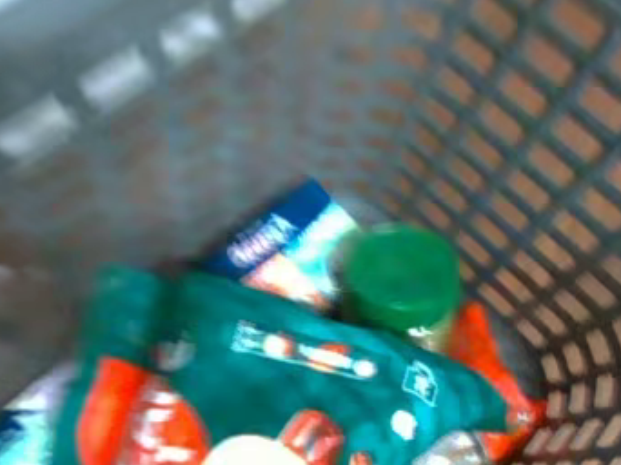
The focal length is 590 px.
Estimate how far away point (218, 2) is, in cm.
24.1
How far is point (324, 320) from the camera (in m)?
0.28
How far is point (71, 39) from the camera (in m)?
0.20
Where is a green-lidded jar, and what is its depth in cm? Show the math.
Location: (404, 287)
Edges: (346, 262), (460, 300)
Size in the image = sqrt((460 - 346)^2 + (300 - 262)^2) = 120 px
Real size ≈ 6.7 cm
Distance = focal length * real size / size in the image = 590 * 6.7 / 120 = 32.9 cm
